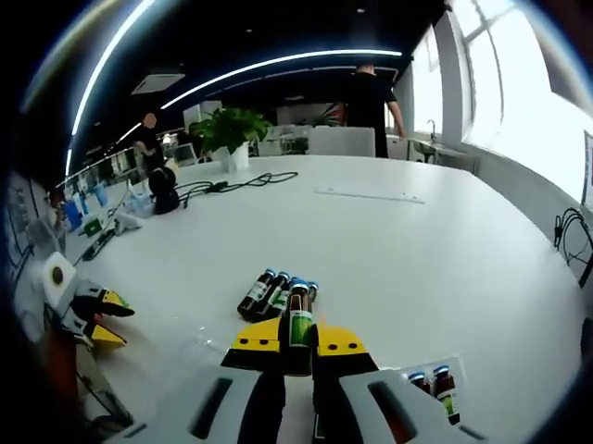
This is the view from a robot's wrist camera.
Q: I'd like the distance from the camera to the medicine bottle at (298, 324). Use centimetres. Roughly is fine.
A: 10 centimetres
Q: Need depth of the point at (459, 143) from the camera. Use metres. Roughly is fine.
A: 1.49 metres
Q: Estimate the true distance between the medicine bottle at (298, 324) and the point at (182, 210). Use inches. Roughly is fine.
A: 21 inches
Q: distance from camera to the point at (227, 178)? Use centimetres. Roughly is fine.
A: 74 centimetres
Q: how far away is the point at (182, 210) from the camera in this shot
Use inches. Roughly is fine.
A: 19 inches
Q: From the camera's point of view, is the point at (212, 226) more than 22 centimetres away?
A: yes
